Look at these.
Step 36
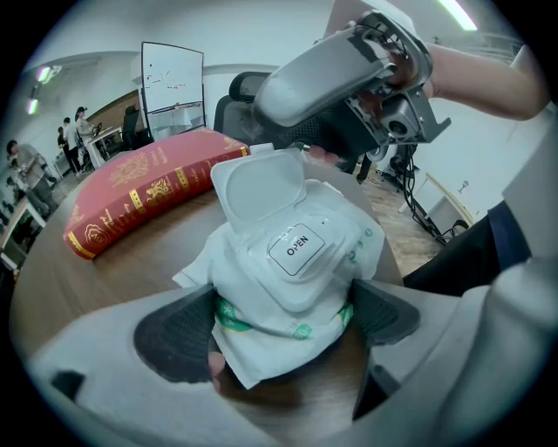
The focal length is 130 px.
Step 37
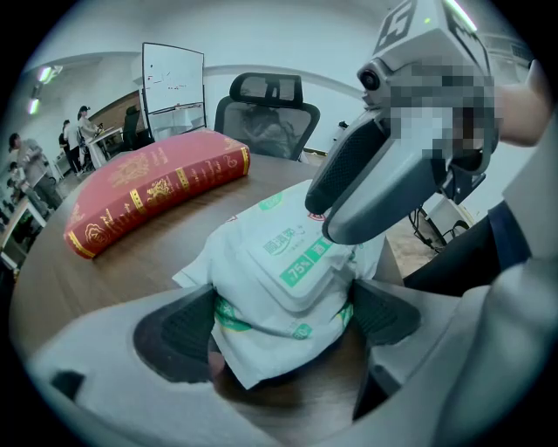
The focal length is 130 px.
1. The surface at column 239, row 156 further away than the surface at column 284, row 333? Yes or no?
yes
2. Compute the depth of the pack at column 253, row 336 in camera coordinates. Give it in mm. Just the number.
63
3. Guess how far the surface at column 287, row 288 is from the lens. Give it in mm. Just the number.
77
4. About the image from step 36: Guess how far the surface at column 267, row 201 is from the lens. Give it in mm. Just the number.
118
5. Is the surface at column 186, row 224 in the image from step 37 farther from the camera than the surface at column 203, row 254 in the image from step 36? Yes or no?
yes
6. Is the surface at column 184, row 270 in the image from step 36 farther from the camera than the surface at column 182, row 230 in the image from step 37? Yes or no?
no
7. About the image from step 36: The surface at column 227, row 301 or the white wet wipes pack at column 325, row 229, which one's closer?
surface at column 227, row 301
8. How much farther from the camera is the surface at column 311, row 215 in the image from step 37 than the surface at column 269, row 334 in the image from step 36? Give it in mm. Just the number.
64
